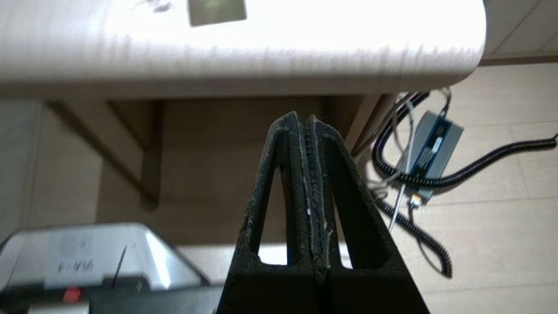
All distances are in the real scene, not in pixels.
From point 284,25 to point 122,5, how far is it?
14.1 centimetres

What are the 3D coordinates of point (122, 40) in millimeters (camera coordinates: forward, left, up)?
(361, 132, 98)

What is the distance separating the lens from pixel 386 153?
48.97 inches

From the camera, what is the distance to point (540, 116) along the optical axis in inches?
50.36

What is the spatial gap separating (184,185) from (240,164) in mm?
169

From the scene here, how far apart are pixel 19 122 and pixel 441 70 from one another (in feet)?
4.19

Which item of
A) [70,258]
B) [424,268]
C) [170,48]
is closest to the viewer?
[170,48]

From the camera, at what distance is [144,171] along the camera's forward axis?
123.0 cm

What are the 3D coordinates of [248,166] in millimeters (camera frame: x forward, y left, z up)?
(1249, 90, -26)

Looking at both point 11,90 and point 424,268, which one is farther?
point 424,268

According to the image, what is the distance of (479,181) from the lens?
1223 mm

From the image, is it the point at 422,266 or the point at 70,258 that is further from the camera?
the point at 422,266

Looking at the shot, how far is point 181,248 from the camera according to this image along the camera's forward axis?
3.899 feet

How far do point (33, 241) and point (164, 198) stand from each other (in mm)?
404

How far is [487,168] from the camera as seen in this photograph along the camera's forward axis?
4.028ft

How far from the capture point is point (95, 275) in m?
0.91

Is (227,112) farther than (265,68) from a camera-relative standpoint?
Yes

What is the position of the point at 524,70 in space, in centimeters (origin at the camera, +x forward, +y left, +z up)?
(132.5, -73.7, 26.0)

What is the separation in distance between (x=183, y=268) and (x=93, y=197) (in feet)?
1.39

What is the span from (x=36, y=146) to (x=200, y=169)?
1.605ft

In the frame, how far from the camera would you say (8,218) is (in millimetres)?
1186

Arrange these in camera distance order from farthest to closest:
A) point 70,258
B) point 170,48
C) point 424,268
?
point 424,268
point 70,258
point 170,48

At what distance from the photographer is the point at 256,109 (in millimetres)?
1282
